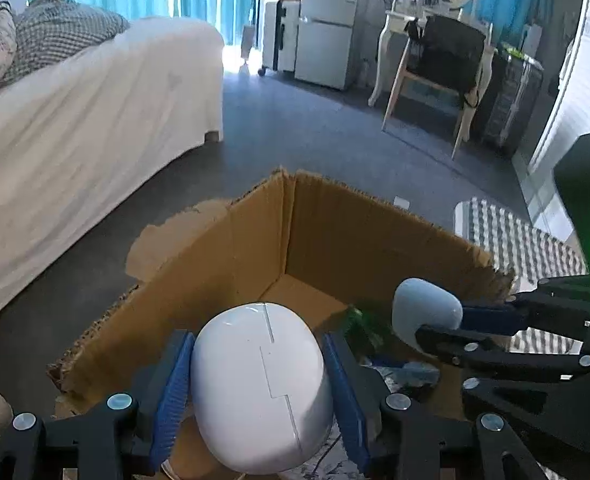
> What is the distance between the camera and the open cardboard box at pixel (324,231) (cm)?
33.9 cm
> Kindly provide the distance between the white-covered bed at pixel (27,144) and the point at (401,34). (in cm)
205.3 cm
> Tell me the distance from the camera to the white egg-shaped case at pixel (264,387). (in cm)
8.9 cm
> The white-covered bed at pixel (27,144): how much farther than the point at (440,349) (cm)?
44.2 cm
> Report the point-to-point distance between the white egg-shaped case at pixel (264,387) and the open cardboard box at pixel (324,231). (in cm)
25.7 cm
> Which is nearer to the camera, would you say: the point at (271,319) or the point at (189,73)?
The point at (271,319)
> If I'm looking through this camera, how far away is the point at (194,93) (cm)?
117.1 cm
